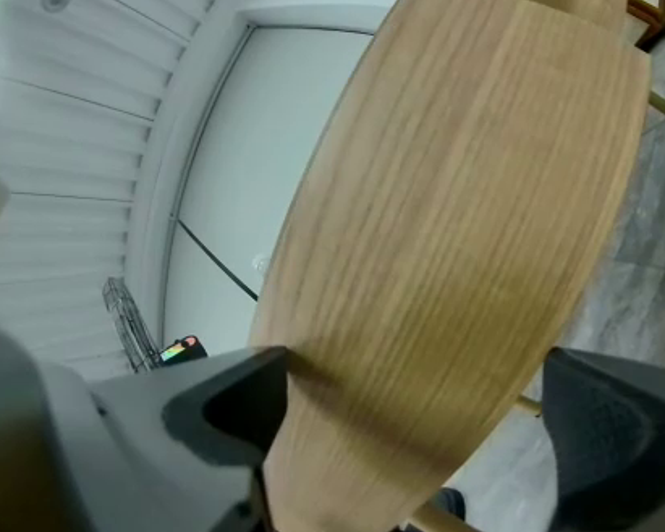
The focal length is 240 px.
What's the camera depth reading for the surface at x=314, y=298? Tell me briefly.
Depth: 10.8 centimeters.

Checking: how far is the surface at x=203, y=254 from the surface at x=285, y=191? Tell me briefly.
Best guess: 96.9 centimeters.

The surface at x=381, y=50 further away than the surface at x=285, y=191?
No

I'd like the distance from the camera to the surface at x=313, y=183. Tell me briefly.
Roughly 10.1 centimeters from the viewpoint.

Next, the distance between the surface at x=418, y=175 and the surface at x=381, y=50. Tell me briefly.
Around 6.0 centimeters.

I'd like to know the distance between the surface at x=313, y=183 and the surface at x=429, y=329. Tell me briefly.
Estimated: 7.5 centimeters.

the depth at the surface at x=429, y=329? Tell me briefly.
About 8.5 centimeters.

